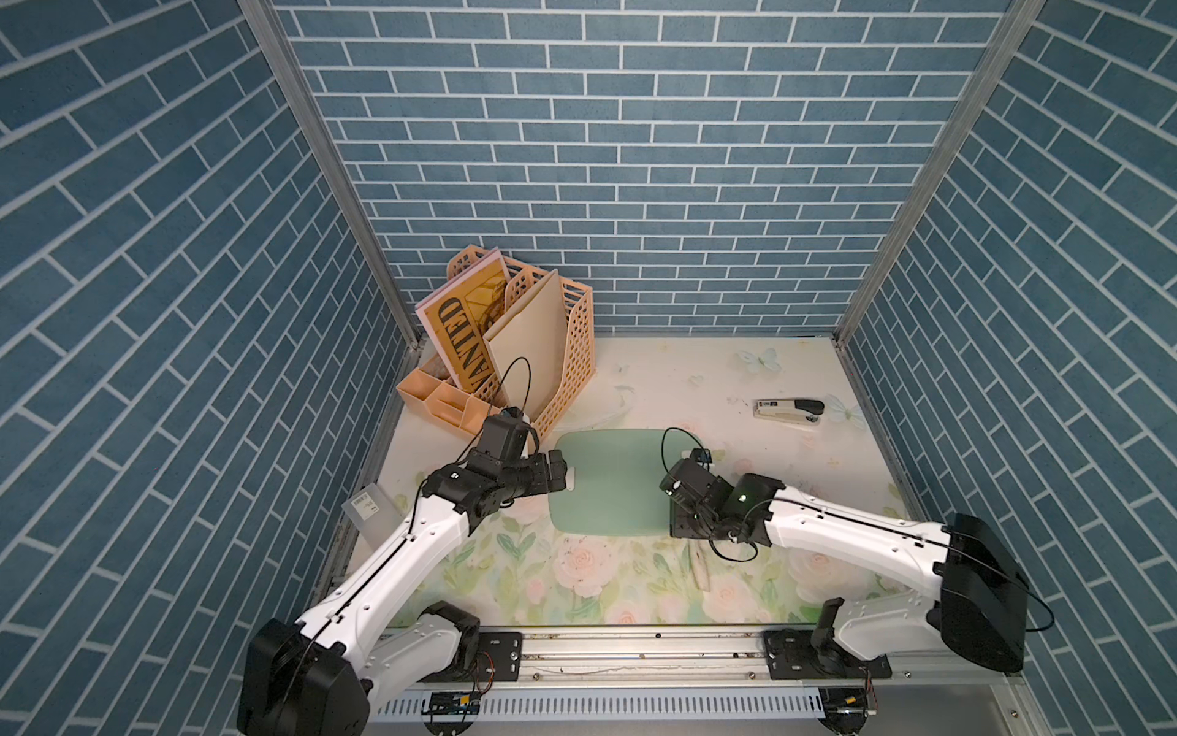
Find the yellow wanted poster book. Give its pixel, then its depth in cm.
(457, 314), 92.4 cm
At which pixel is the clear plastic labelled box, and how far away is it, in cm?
(363, 511), 88.6 cm
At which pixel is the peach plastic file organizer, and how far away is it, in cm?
(471, 255), 104.8 cm
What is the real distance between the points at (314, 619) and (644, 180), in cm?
88.3
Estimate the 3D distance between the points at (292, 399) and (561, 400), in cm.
50.4
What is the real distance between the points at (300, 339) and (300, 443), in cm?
18.9
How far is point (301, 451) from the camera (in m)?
0.819
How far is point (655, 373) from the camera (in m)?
1.162
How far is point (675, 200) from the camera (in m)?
0.970
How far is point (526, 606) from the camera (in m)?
0.805
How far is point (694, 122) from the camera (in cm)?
84.8
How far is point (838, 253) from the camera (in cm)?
107.6
